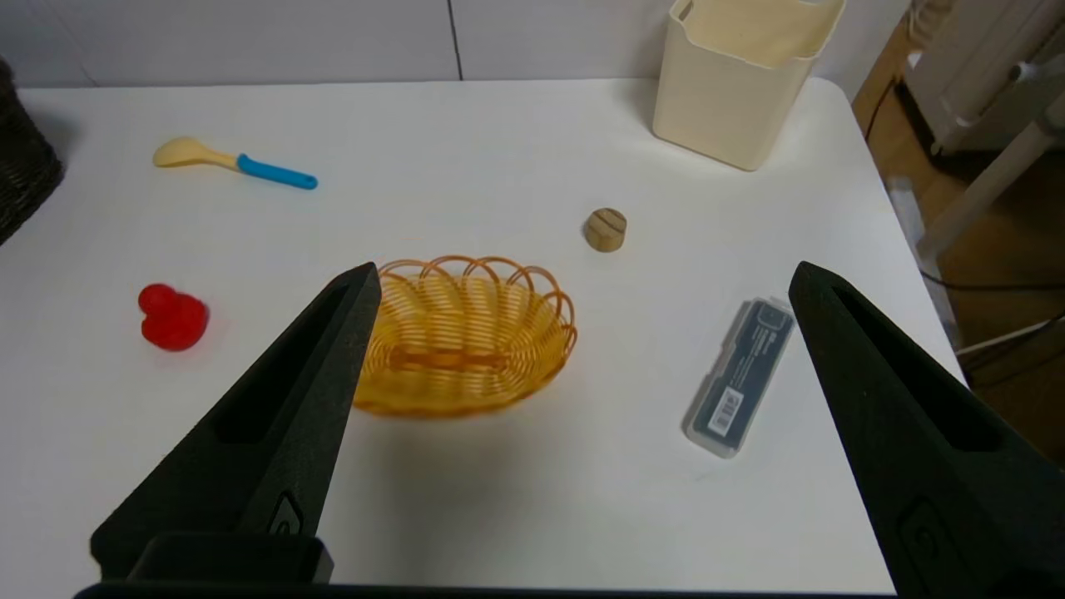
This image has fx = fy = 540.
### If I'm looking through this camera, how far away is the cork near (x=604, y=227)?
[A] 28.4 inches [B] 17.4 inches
B

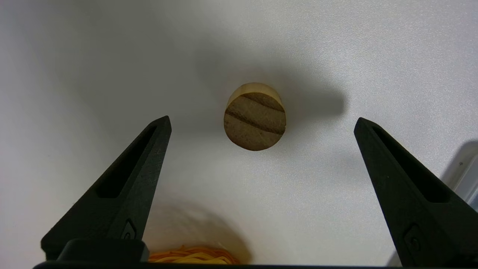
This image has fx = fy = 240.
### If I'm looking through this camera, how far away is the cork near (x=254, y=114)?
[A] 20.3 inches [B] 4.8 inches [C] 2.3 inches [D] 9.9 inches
B

